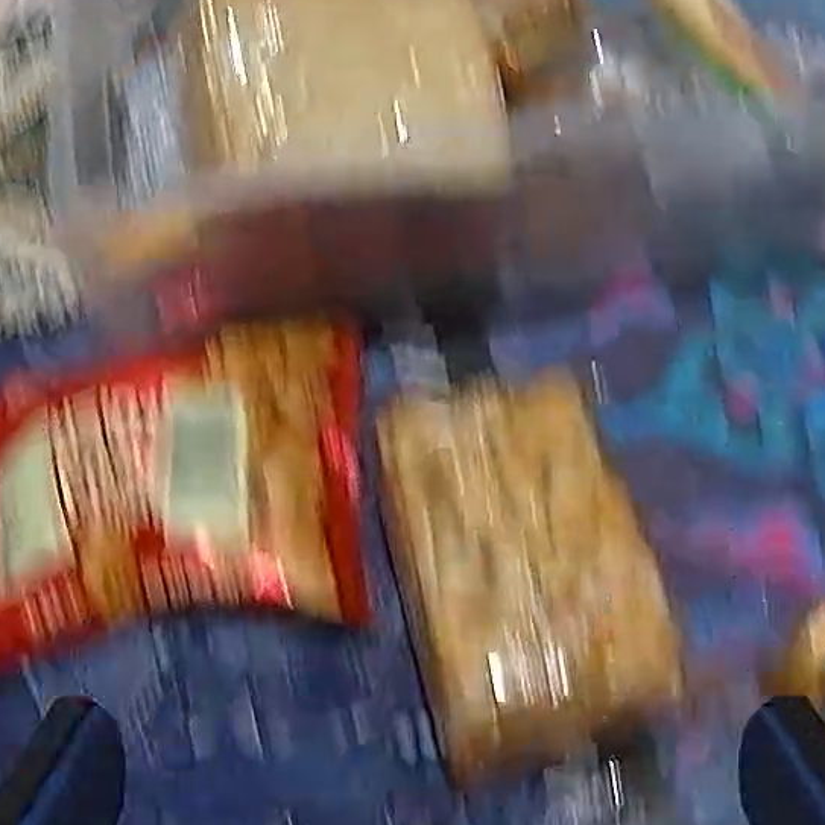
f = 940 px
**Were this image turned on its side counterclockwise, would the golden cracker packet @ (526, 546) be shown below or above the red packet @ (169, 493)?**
Above.

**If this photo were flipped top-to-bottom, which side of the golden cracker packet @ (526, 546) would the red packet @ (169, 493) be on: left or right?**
Left.

